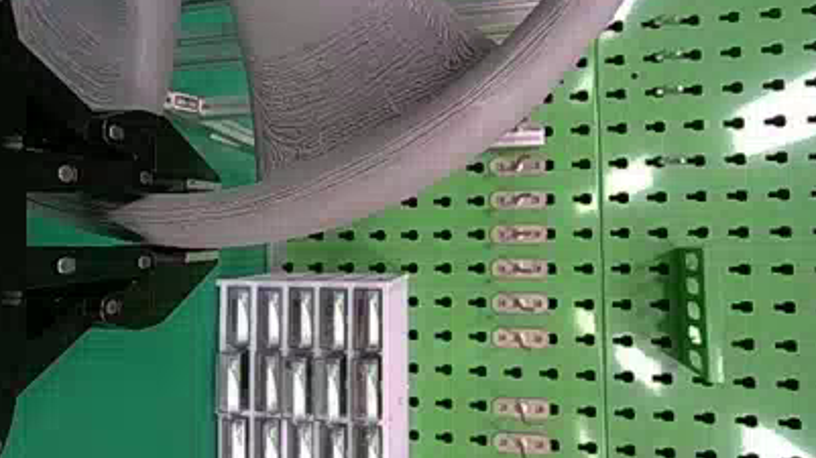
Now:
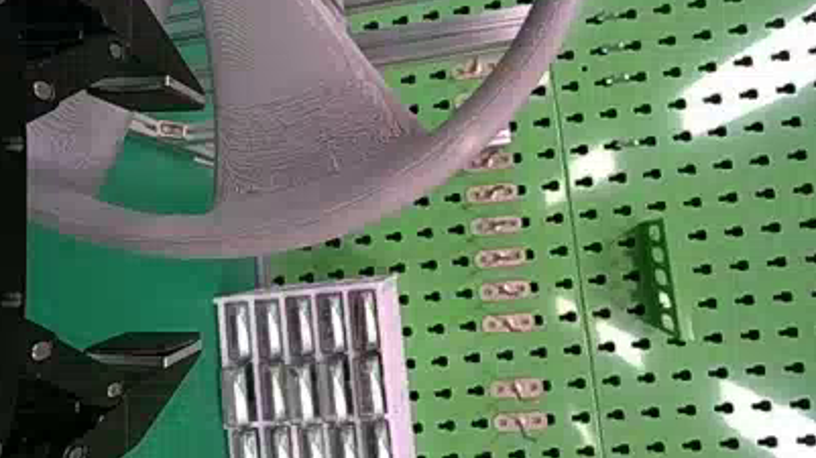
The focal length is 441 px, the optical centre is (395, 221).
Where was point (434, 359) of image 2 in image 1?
[438, 366]
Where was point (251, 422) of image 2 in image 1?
[242, 410]
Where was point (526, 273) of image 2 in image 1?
[544, 288]
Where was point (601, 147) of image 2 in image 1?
[642, 162]
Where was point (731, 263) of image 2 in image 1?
[776, 303]
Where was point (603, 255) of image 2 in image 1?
[631, 278]
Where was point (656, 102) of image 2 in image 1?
[710, 119]
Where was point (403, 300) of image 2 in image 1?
[412, 301]
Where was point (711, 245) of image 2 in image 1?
[755, 281]
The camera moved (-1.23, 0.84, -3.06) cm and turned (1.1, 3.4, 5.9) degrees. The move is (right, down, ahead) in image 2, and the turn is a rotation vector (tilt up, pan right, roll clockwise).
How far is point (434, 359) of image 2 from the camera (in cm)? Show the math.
Same point in image 1: (438, 366)
Lens distortion: small
With the camera's turn undone = (438, 366) rotated by (-1.1, -3.4, -5.9) degrees = (427, 371)
Shift in y = 371 - 359 = 12 px
Pixels from centre = 371 - 221 = 150 px
Depth = (focal length × move down - pixels from centre × move ahead) / shift = (441 × 0.84 - 150 × (-3.06)) / 12 = (370.44 - (-459)) / 12 = 829.44 / 12 = 69.1 cm
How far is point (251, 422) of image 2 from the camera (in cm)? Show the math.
Same point in image 1: (242, 410)
Lens distortion: small
With the camera's turn undone = (242, 410) rotated by (-1.1, -3.4, -5.9) degrees = (232, 441)
Shift in x = 232 - 251 = -19 px
Pixels from centre = 232 - 395 = -163 px
Depth = (focal length × move right - pixels from centre × move ahead) / shift = (441 × (-1.23) - (-163) × (-3.06)) / (-19) = (-542.43 - 498.78) / (-19) = -1041.21 / (-19) = 54.8 cm
